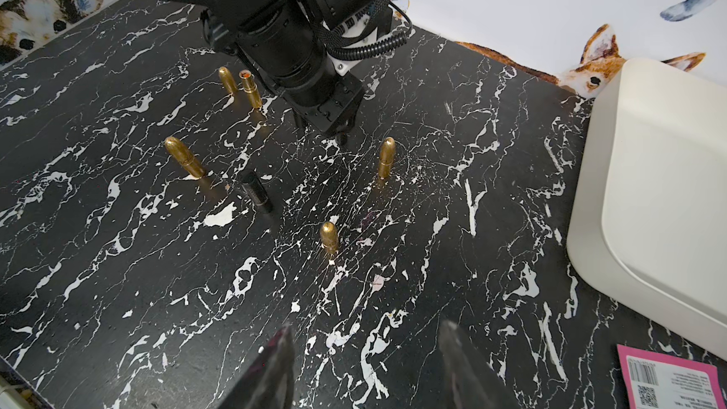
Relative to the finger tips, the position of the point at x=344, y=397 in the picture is lower.
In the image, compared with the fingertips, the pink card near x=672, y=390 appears lower.
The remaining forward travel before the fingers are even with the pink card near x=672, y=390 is 12 centimetres.
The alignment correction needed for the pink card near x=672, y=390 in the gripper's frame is 33 centimetres right and 24 centimetres down.
